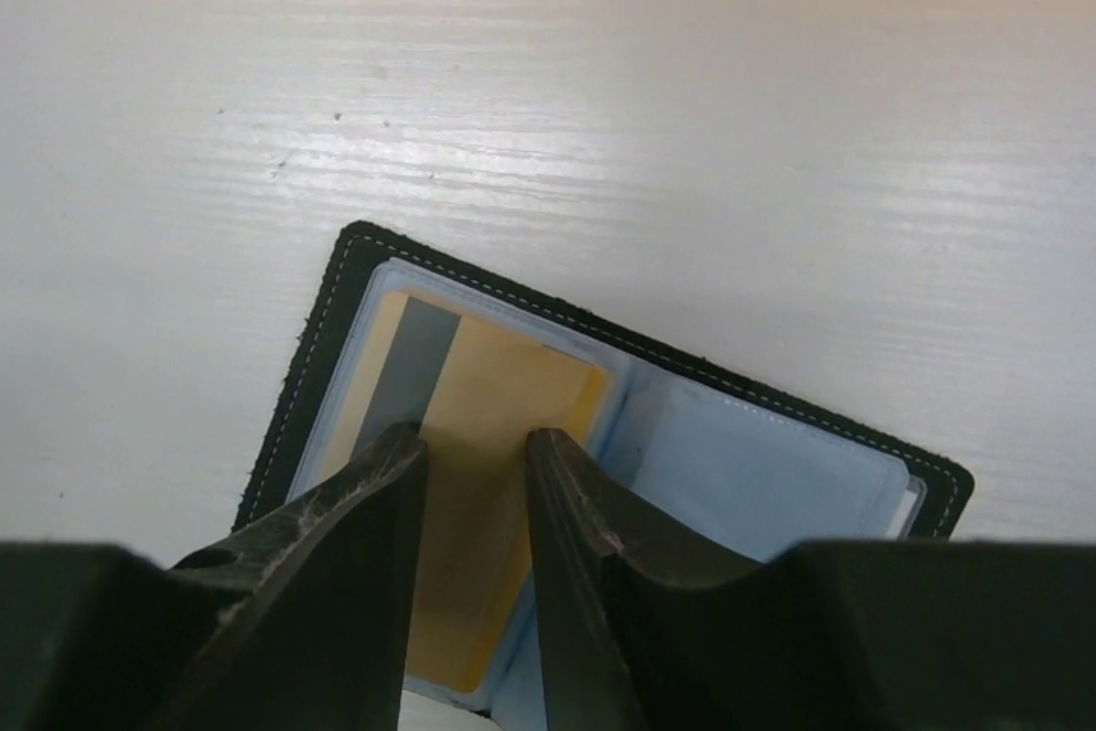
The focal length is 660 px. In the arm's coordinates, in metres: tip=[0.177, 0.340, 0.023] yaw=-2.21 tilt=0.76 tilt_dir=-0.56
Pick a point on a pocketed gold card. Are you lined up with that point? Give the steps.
Pocketed gold card: pixel (455, 373)
Where the gripper would land, going straight down: (474, 443)
Gap right in the image ≈ -0.004 m
Gap up in the image ≈ 0.016 m
Image right, in the arm's axes = (cos(yaw), sin(yaw)) = (cos(-2.21), sin(-2.21)) = (-0.597, -0.803)
Image up, in the arm's axes = (-sin(yaw), cos(yaw)) = (0.803, -0.597)
Move = gap right × image right + gap up × image up = -0.004 × (-0.597, -0.803) + 0.016 × (0.803, -0.597) = (0.015, -0.006) m
Target = tip + move = (0.177, 0.340) + (0.015, -0.006) = (0.192, 0.334) m
Distance to move = √(0.015² + (-0.006)²) = 0.016 m
Lined up (within 0.02 m)? 0.016 < 0.02, so yes
